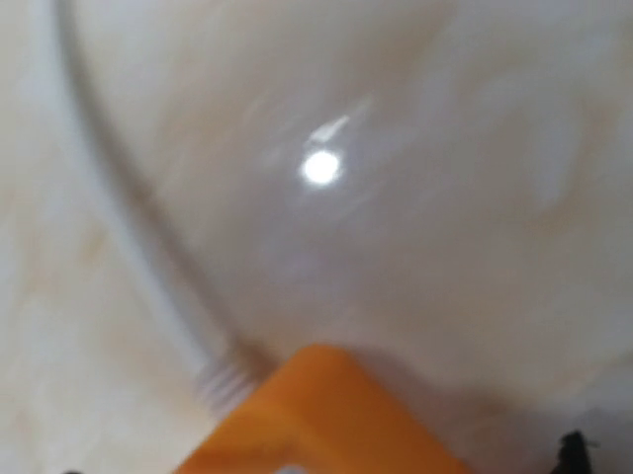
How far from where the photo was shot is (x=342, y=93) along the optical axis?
0.342ft

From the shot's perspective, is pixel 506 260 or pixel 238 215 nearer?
pixel 506 260

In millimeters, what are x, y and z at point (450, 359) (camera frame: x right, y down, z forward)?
(30, 26, 105)

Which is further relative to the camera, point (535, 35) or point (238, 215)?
point (238, 215)

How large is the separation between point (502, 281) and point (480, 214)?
0.01 meters

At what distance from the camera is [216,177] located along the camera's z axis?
0.12m

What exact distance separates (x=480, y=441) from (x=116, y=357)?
0.11 meters

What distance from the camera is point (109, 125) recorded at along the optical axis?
0.431 feet

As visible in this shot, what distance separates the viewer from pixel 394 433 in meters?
0.10

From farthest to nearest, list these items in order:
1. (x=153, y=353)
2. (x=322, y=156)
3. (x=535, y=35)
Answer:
(x=153, y=353) → (x=322, y=156) → (x=535, y=35)

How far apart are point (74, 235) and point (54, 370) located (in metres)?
0.05

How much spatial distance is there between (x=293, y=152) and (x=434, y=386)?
6.1cm

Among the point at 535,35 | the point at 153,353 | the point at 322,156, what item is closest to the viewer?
the point at 535,35

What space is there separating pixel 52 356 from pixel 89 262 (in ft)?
0.14

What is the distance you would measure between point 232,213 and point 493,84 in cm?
6.5

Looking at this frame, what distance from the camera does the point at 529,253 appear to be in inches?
3.73

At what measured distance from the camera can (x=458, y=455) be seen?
0.10 m

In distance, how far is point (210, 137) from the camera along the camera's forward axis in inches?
4.68

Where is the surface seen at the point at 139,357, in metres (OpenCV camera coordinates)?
(-0.051, 0.036, 0.142)

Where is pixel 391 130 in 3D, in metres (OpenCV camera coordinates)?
(0.016, -0.022, 0.102)

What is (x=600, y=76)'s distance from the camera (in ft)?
0.28

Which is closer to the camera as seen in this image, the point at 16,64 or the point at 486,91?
the point at 486,91

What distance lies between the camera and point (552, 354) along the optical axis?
9.6 cm
